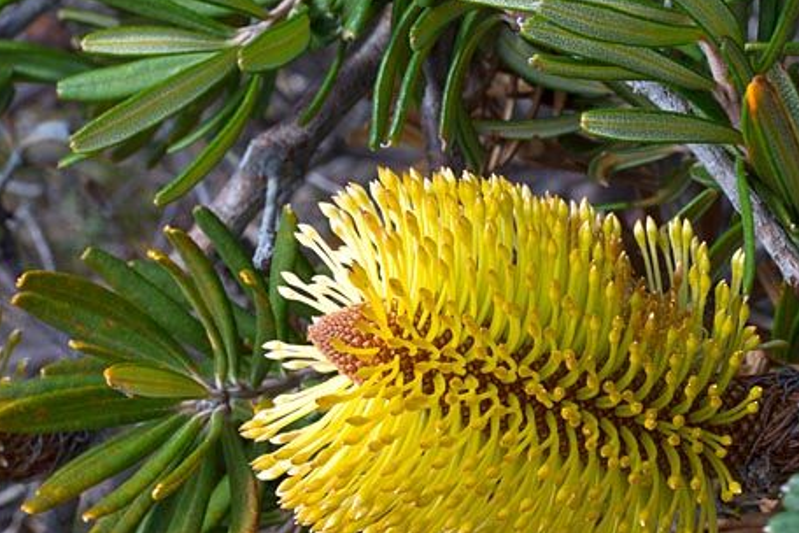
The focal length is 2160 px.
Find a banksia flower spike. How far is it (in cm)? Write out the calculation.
Location: (510, 395)
Endpoints: (286, 293), (738, 490)
Size in pixels = √((738 - 286)² + (490 - 293)²) = 493 px
Actual size ≈ 9.0 cm
Depth = focal length · actual size / size in pixels = 2160 · 9.0 / 493 = 39.4 cm
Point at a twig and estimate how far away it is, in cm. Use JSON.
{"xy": [763, 228], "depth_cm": 43.3}
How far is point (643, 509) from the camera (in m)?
0.40
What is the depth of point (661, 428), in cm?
39.9
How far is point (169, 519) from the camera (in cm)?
47.0
